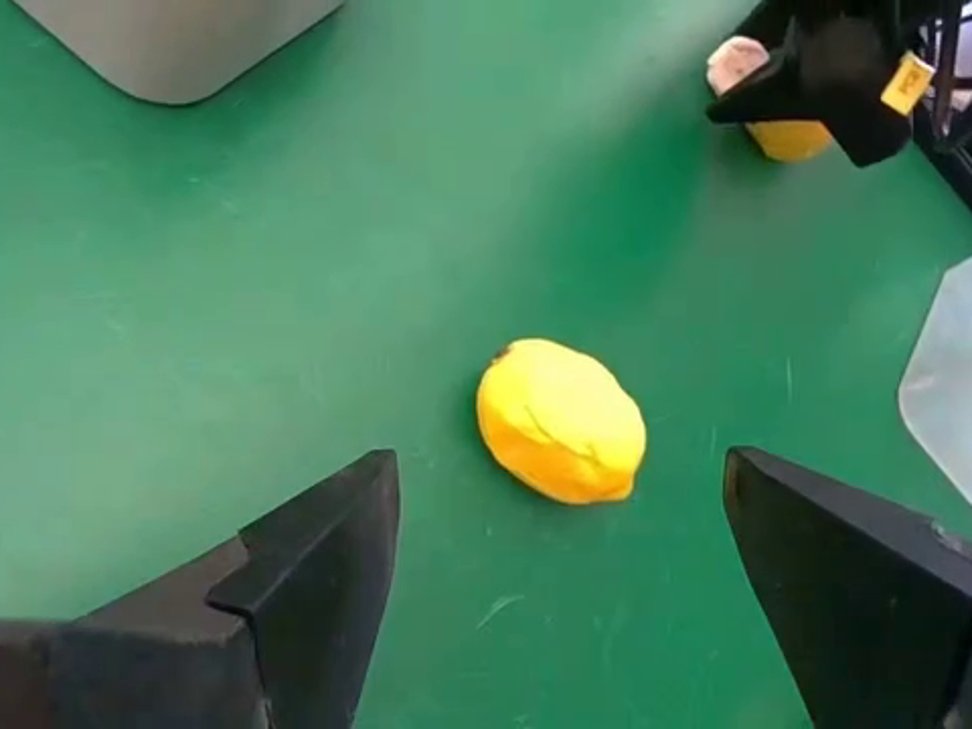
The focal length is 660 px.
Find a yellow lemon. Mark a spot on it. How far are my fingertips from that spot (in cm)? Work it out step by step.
Where the fingertips would meet: at (558, 486), depth ≈ 11.0 cm
Yellow lemon: at (561, 426), depth ≈ 22.4 cm
Forward = object depth - fingertip depth = 22.4 - 11.0 = 11.4 cm
Right of the fingertips ≈ 1.2 cm
Down from the fingertips ≈ 0.0 cm
Straight-line distance = √(forward² + right² + down²) = √(11.4² + 1.2² + 0.0²) = 11.5 cm
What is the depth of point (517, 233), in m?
0.295
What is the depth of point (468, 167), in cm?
29.2
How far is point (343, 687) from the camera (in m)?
0.083
